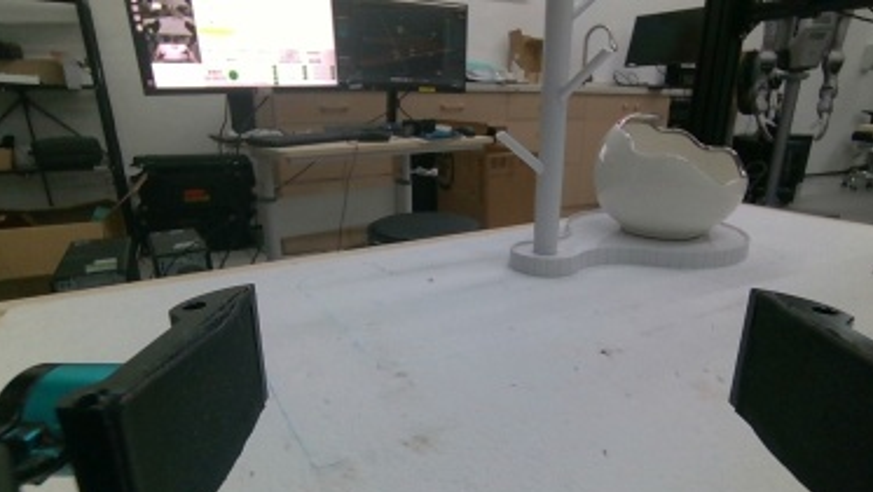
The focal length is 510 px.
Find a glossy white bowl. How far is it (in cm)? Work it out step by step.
Position in the image: (668, 181)
Edges: (597, 154), (730, 213)
Span in pixels = √((730 - 597)² + (213 - 154)²) = 145 px
Real span ≈ 12.5 cm
Depth = focal length × real span / span in pixels = 510 × 12.5 / 145 = 44.0 cm
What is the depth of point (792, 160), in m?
3.929
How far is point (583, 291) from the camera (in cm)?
38.1
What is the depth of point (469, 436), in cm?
21.8
